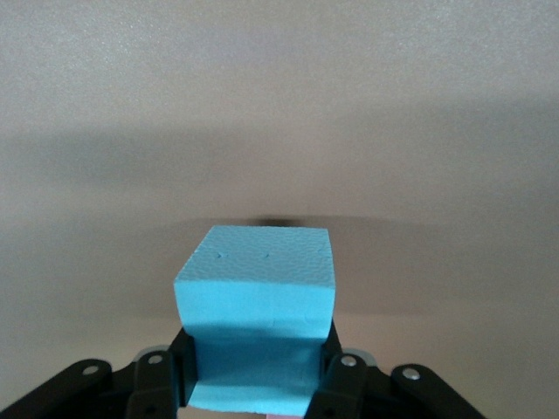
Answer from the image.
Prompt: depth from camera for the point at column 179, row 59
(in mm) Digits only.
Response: 174

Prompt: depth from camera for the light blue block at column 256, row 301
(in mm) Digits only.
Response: 122

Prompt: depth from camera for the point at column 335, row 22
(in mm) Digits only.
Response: 164

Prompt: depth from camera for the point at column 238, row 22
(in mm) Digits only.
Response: 167

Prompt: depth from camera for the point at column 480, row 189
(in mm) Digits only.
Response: 188

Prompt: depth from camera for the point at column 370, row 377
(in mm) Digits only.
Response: 112

